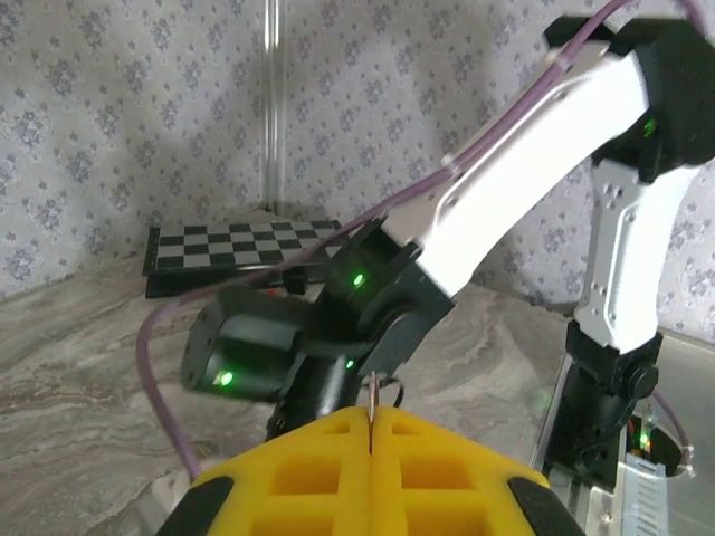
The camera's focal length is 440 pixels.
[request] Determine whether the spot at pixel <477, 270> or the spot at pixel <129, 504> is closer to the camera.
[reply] the spot at pixel <129, 504>
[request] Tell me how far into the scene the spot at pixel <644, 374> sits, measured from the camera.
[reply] 18 inches
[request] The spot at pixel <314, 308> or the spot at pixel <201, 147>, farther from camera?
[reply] the spot at pixel <201, 147>
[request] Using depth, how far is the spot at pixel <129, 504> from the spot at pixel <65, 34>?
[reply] 25 inches
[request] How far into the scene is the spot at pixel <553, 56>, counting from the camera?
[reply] 12 inches
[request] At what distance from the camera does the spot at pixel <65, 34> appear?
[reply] 24 inches
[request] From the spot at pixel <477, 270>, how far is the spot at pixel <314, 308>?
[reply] 25 inches
